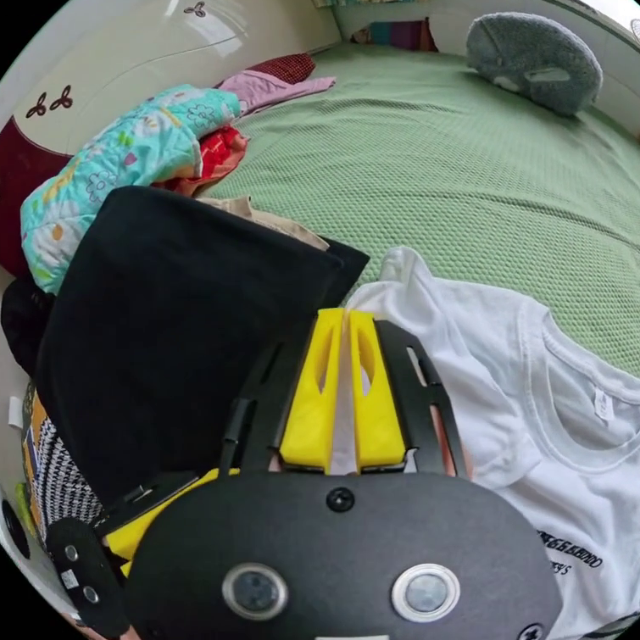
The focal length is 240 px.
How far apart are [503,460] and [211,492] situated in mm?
204

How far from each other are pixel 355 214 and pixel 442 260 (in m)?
0.121

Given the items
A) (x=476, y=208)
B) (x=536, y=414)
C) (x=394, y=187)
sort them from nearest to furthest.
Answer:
(x=536, y=414), (x=476, y=208), (x=394, y=187)

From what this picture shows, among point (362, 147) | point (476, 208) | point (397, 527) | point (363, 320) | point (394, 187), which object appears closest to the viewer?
point (397, 527)

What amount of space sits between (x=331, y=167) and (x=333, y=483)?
399 millimetres

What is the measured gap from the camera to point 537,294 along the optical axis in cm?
17.4

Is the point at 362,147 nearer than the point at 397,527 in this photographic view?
No

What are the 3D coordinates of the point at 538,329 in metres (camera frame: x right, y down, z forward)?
(0.195, 0.009, 0.154)

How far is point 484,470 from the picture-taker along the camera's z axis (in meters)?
0.137

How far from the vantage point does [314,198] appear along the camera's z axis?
12.06 inches

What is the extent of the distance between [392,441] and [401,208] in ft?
0.883

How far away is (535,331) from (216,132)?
72.9 centimetres

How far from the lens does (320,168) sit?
34.0 centimetres

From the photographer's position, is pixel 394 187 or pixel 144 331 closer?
pixel 144 331

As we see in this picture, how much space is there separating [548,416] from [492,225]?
0.703 feet

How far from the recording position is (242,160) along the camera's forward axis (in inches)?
17.24

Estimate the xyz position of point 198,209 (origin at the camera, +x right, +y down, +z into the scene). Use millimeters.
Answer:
(-103, -90, 173)

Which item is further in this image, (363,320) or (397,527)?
(363,320)

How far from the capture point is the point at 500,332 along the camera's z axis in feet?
0.552

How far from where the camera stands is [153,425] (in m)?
0.155

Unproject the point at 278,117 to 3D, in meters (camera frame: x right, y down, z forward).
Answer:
(-0.125, -0.522, 0.484)

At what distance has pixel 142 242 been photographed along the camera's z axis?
169 millimetres

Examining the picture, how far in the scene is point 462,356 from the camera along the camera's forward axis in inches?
6.64
